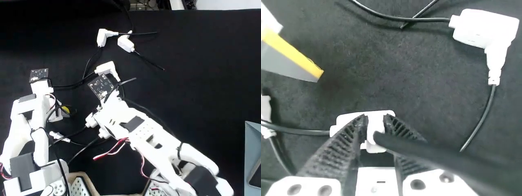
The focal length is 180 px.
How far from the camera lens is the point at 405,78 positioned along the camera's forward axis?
0.18 meters

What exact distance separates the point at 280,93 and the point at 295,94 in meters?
0.01

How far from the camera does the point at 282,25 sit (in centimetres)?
19.7

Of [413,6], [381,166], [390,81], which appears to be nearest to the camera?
[381,166]

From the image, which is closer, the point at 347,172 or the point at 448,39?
the point at 347,172

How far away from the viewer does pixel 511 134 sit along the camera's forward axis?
162 mm

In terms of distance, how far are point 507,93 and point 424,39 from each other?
0.09m

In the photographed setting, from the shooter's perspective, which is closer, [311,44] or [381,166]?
[381,166]

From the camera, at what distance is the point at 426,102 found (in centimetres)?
17.1

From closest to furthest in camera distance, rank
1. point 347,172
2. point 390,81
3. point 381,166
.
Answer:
point 347,172 < point 381,166 < point 390,81

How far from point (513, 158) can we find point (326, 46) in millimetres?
200

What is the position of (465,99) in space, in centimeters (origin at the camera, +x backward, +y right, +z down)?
(-17.1, 7.0, 0.4)

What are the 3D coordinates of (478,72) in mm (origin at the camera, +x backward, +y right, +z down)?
(-177, 85, -21)

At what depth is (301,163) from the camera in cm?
16.1

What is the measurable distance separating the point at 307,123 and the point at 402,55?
0.11m

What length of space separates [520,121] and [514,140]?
0.02m

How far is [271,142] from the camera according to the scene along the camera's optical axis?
0.540ft

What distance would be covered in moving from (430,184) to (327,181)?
0.135 feet

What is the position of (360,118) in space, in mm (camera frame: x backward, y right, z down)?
(-128, -20, 16)

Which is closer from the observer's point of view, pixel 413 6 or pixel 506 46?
pixel 506 46

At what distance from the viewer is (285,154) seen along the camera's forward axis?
163 mm

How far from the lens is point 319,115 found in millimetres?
171

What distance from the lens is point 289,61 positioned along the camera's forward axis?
0.13 metres
